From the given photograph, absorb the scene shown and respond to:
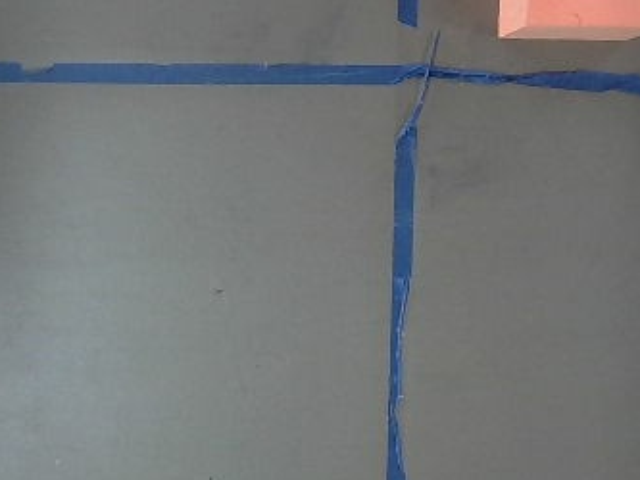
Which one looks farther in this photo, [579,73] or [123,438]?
[123,438]

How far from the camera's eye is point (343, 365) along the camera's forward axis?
46.1cm

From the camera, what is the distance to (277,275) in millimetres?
455

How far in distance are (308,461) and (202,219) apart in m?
0.139

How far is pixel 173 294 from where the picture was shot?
458mm

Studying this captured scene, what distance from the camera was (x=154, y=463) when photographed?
0.470 m

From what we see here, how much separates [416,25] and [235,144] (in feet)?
0.350

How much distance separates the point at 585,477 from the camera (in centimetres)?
46.6

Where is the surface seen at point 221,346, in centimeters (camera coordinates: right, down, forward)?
(-5.0, 5.5, 46.1)

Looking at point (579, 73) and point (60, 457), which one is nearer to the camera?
point (579, 73)

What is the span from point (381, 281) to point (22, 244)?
0.184m

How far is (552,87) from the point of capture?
1.439 feet

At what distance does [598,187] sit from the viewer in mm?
445

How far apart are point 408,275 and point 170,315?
124 millimetres

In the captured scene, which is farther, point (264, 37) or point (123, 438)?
point (123, 438)

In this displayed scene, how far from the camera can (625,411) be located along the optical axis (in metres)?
0.460

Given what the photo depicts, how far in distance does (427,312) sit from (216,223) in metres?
0.117

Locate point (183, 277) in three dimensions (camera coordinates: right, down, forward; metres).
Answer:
(-0.070, 0.019, 0.456)

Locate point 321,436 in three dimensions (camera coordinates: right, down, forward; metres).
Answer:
(0.001, 0.103, 0.466)

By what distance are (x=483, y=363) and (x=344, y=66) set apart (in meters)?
0.167

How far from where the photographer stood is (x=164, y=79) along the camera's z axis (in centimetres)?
44.3
